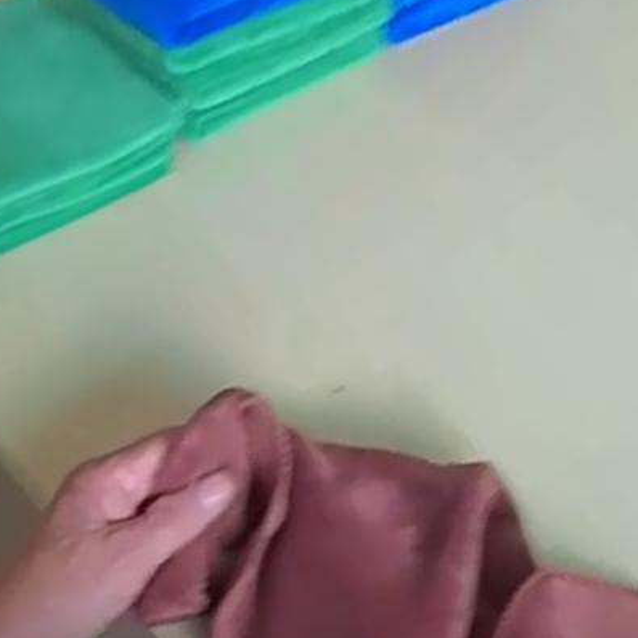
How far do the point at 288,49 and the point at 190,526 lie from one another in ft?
1.265

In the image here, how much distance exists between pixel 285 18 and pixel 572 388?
29.5 cm

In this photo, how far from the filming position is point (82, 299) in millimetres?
861

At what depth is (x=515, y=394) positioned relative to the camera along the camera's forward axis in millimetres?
654

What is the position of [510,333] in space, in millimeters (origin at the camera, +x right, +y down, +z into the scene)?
(109, 9, 645)

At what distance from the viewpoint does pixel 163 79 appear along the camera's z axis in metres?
0.665

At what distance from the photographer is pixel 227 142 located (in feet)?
2.590

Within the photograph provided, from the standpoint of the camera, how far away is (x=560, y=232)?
641mm

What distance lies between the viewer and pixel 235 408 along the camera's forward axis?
1.415ft

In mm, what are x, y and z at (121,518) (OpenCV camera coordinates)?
(-83, 84, 433)

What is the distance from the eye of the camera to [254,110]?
0.727m

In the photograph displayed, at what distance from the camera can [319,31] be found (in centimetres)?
72.9

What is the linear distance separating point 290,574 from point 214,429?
69 millimetres

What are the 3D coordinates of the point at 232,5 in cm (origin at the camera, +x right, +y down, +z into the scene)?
(-5.5, -19.2, 66.1)

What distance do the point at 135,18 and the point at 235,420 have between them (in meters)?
0.329

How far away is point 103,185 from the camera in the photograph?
64.0 cm

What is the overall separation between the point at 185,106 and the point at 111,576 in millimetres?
342

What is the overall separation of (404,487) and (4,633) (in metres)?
0.182
